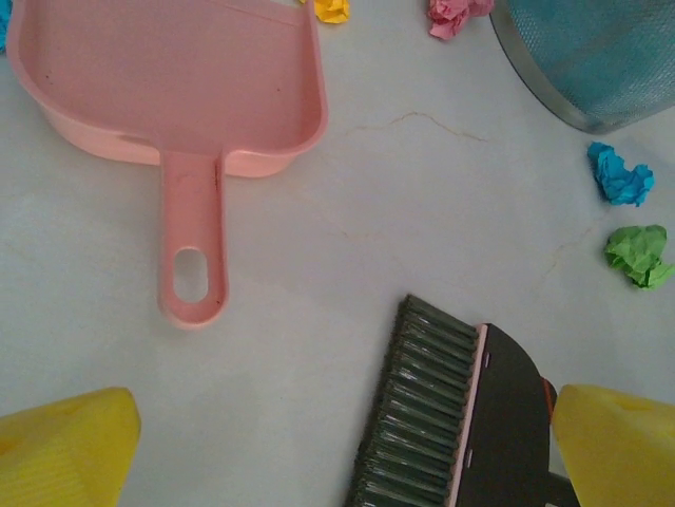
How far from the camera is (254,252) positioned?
0.697 ft

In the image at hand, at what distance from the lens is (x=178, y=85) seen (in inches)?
8.50

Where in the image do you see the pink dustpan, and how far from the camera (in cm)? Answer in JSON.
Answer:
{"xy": [179, 86], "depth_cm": 21.6}

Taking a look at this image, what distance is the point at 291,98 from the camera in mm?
245

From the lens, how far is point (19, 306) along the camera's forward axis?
0.163 m

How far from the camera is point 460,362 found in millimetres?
236

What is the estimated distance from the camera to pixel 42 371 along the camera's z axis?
0.161 meters

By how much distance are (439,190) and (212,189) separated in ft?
0.524

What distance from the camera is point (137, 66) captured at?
208mm

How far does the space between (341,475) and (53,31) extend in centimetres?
25.5

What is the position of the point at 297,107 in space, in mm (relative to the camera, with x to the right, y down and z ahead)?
(-24, -85, 243)

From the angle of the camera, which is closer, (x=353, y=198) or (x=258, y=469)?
(x=258, y=469)

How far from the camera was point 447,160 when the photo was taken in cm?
29.3

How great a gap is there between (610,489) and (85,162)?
0.711 ft

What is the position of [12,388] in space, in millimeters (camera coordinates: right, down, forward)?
(-124, 51, 156)

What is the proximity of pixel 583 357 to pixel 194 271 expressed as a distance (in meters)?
0.284

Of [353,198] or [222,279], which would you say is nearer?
[222,279]

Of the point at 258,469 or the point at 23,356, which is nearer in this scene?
the point at 23,356
